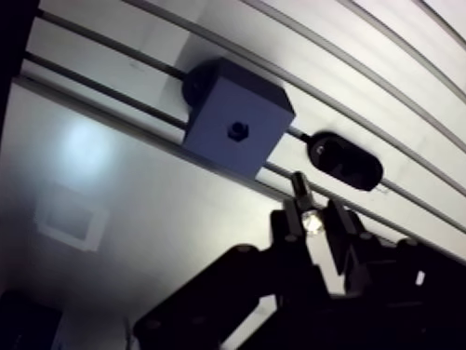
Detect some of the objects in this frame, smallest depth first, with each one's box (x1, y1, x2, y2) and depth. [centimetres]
1. blue block with hole: [182, 59, 295, 179]; 30.2 cm
2. black oval plastic part: [181, 60, 220, 108]; 34.5 cm
3. black oval plastic part: [307, 132, 383, 191]; 39.4 cm

